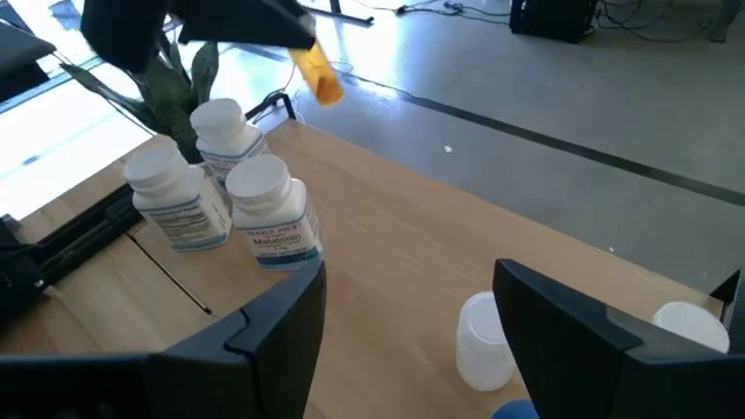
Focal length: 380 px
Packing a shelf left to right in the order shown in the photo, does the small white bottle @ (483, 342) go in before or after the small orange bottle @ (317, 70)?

After

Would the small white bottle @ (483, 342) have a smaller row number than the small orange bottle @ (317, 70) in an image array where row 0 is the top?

No

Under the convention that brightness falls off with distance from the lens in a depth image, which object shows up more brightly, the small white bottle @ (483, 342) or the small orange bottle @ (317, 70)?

The small white bottle

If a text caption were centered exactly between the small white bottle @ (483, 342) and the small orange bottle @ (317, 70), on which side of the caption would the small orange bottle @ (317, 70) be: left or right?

Left

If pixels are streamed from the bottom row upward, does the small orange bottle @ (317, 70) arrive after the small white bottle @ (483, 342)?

Yes

